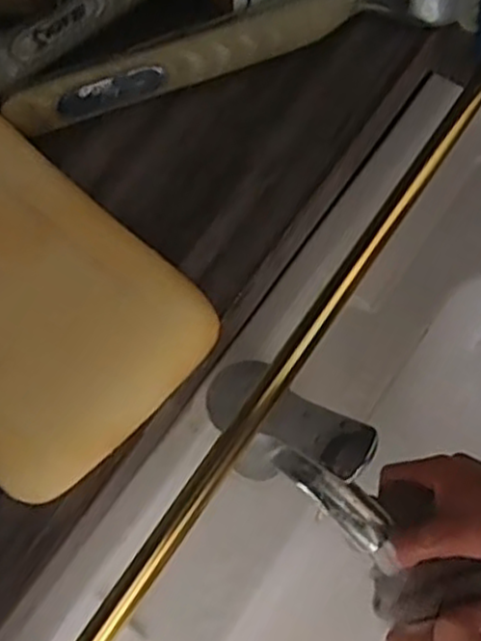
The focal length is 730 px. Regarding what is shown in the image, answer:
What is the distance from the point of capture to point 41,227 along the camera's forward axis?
0.491 feet

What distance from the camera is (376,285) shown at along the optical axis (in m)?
0.621

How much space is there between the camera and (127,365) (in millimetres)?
141

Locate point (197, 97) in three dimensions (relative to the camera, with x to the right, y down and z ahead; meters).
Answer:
(-0.010, -0.055, 0.182)

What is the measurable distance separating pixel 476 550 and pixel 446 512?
0.098 feet

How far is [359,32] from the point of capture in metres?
0.187

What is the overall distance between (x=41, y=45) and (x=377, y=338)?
1.568ft

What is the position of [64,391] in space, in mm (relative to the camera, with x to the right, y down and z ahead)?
(-32, 13, 139)

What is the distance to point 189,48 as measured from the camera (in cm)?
17.4

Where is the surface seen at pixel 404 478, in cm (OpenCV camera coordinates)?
(11.7, 11.2, 50.5)

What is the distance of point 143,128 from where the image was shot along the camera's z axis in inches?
7.06

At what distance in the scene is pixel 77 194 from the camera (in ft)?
0.518

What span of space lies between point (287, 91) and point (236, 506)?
446 mm

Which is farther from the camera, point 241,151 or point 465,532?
point 465,532

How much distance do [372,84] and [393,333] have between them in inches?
17.75

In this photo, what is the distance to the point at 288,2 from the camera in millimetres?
176

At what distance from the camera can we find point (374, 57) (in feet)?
0.611

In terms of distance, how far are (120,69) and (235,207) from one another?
41mm
